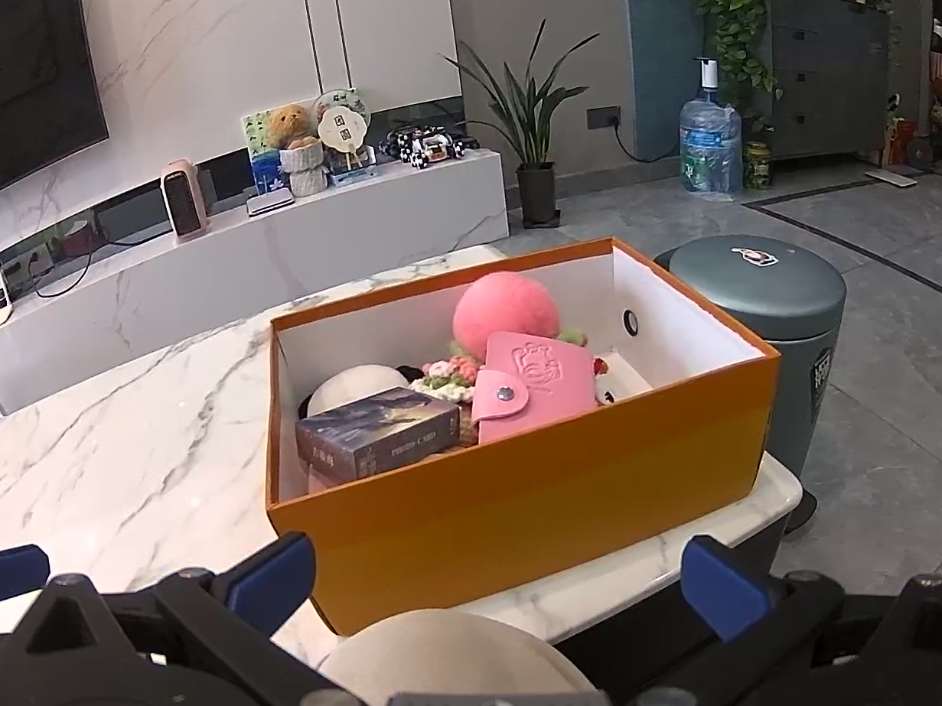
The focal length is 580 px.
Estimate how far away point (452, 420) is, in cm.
36.0
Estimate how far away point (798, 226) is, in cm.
186.9
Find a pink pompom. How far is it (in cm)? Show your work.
Position in the image: (500, 316)
Edges: (451, 325), (557, 306)
Apparent span = sqrt((557 - 451)**2 + (325 - 306)**2) = 108 px
True span ~ 8.0 cm
Depth = focal length * true span / apparent span = 580 * 8.0 / 108 = 43.0 cm
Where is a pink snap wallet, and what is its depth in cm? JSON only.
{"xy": [538, 385], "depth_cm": 36.7}
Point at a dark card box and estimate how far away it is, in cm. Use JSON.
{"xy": [377, 433], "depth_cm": 32.2}
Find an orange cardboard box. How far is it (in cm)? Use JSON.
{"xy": [534, 492], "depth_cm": 30.5}
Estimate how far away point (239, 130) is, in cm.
159.0
